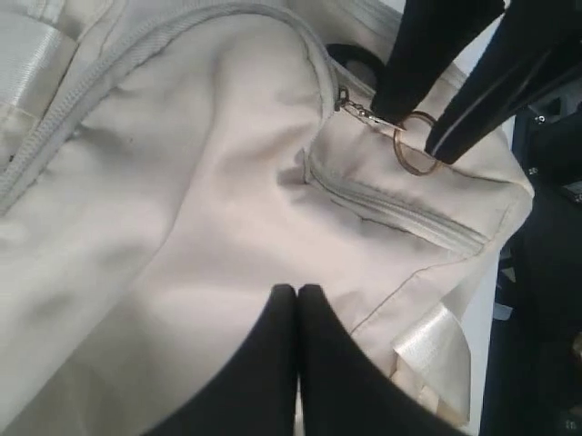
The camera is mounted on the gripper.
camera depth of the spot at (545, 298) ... 46.7 cm
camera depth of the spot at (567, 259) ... 49.4 cm
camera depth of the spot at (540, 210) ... 50.4 cm
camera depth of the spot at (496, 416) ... 40.9 cm
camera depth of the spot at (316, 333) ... 8.9 cm
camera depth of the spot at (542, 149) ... 51.0 cm
